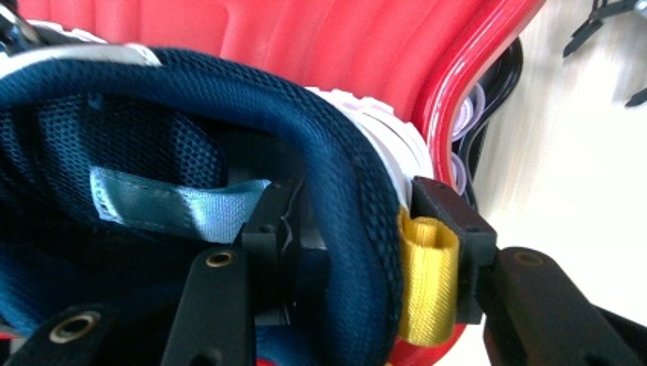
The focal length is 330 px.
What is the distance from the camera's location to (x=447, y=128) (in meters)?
0.150

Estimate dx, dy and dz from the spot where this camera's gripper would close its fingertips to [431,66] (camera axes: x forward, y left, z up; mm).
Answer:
(40, -40, 62)

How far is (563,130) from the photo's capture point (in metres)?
0.390

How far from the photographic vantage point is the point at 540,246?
1.326 ft

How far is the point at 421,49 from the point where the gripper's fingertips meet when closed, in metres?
0.089

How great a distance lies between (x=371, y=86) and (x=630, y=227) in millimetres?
393

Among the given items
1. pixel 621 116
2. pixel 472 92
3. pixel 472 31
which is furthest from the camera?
pixel 621 116

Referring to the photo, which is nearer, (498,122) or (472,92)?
(472,92)

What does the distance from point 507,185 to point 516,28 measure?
0.319 metres

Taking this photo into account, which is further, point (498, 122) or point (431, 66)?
point (498, 122)

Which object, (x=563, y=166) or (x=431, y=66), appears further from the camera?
(x=563, y=166)

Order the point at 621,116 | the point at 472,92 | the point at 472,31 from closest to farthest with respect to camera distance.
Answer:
the point at 472,31 → the point at 472,92 → the point at 621,116

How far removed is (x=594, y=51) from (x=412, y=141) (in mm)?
379

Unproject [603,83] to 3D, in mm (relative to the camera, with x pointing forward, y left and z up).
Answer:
(373, -317, 114)

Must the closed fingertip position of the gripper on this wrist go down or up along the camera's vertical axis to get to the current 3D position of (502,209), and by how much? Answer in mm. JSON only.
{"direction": "down", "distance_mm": 26}

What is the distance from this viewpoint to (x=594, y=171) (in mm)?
379

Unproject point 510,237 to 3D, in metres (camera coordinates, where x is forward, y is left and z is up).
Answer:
(0.417, -0.236, -0.068)

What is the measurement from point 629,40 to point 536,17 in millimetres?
96

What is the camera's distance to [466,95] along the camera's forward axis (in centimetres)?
15.1

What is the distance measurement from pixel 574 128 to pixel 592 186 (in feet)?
0.231

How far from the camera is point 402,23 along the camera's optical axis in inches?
6.13

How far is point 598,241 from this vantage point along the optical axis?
380 millimetres

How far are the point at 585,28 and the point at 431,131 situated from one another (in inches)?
13.54

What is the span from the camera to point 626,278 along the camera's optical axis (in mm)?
372

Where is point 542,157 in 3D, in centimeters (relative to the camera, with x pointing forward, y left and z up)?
(39.9, -26.5, 3.1)

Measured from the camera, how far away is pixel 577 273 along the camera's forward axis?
39.0cm
